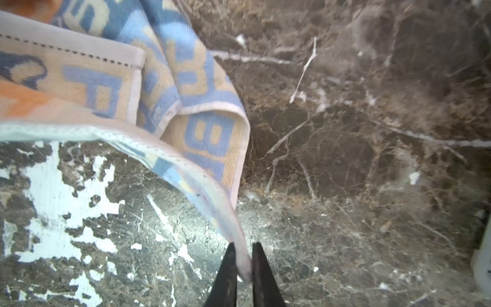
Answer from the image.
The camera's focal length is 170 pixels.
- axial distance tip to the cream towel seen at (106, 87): 7.3 cm
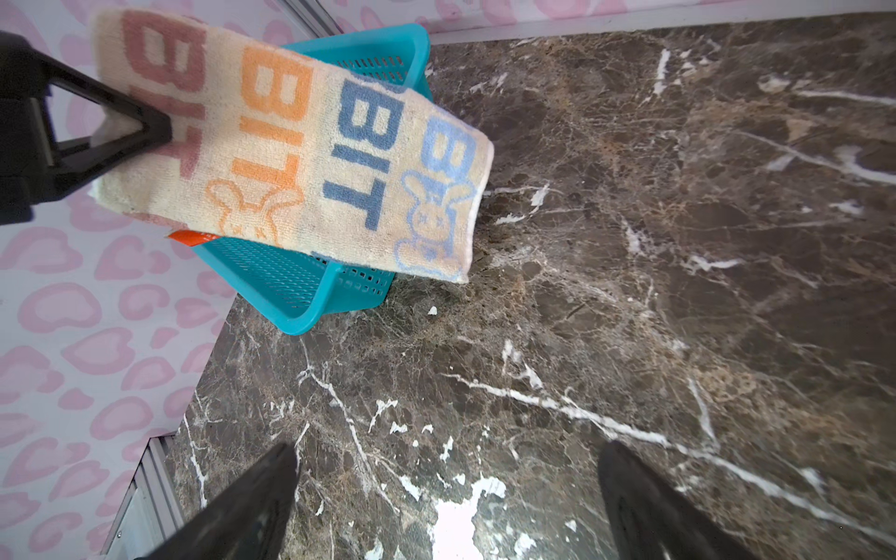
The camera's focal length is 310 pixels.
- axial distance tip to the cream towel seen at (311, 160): 16.8 cm
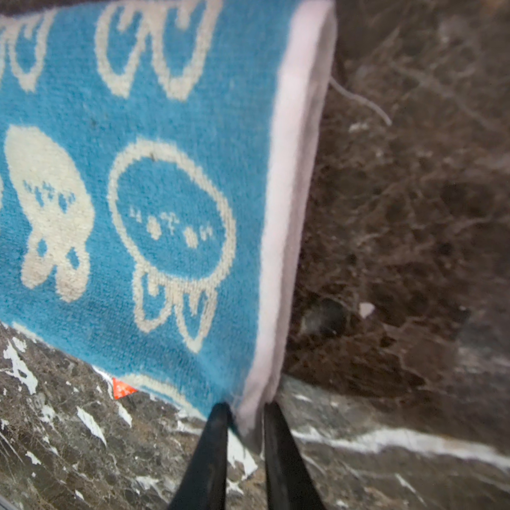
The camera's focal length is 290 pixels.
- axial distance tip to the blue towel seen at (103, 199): 3.2 cm
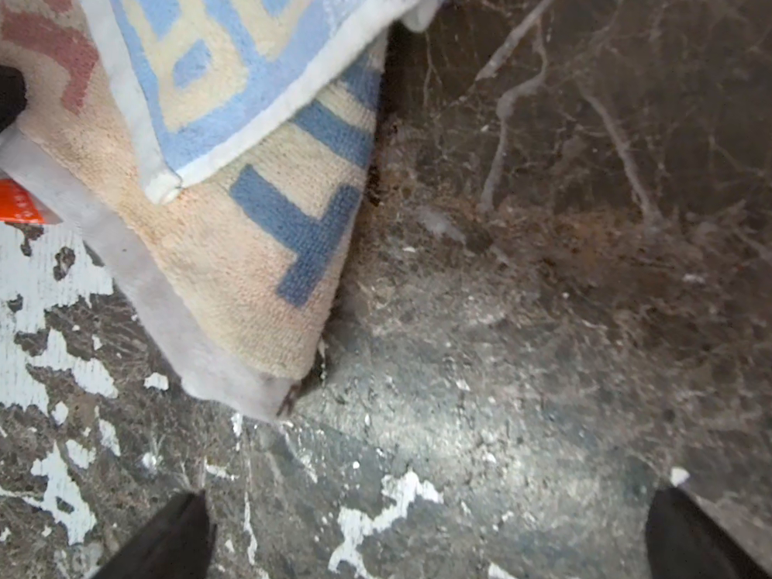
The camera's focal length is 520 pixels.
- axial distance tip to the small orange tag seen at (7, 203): 11.6 cm
